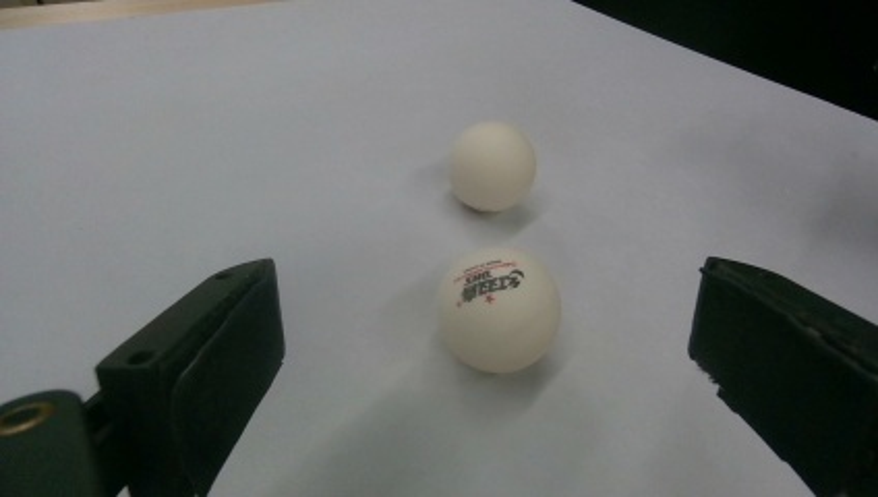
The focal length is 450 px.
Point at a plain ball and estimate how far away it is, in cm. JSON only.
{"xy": [493, 164], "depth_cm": 18.8}
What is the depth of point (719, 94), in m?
0.359
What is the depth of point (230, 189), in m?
0.199
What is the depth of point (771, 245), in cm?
22.6
